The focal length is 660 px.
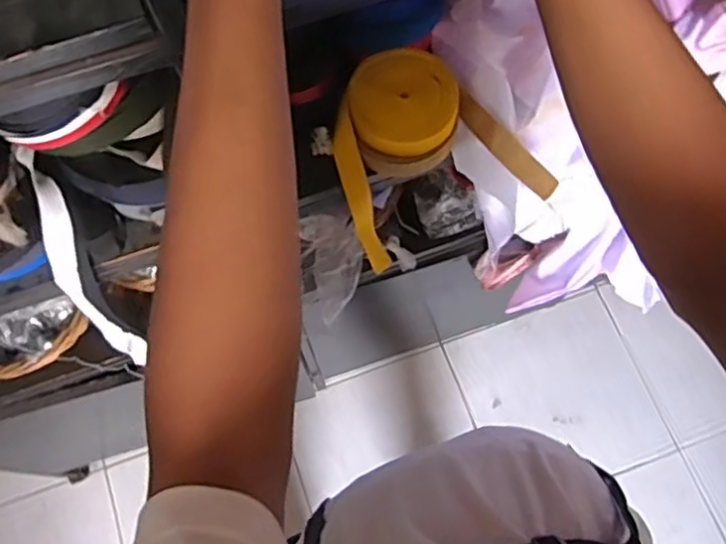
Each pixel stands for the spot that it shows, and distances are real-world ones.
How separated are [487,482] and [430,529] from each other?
0.061 m

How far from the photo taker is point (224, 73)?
255 mm

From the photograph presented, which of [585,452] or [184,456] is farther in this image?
[585,452]

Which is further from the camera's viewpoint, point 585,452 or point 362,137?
point 585,452

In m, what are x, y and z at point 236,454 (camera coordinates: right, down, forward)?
(-0.054, 0.078, 0.280)

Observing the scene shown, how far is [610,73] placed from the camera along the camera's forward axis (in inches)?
12.58

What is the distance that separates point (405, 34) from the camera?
0.644 m

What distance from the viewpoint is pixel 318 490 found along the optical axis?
1.429 metres

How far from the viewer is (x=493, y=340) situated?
152.2 cm

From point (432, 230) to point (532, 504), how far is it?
46.0cm

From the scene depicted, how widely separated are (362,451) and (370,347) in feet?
0.762

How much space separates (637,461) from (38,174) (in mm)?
1315

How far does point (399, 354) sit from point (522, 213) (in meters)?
0.752

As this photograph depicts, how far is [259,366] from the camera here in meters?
0.284

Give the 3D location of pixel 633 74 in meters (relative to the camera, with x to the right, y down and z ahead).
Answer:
(0.130, -0.095, 0.316)

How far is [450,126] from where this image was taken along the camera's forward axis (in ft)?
2.027

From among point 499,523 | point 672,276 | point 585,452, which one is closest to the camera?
point 672,276

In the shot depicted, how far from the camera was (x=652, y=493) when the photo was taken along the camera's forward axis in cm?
139.8

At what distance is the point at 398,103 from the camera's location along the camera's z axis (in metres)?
0.606

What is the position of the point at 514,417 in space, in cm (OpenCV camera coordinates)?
(33.9, 32.5, 147.0)

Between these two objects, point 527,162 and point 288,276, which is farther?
point 527,162

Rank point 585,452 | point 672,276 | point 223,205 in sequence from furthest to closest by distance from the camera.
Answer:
1. point 585,452
2. point 672,276
3. point 223,205

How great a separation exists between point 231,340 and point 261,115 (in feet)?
0.308
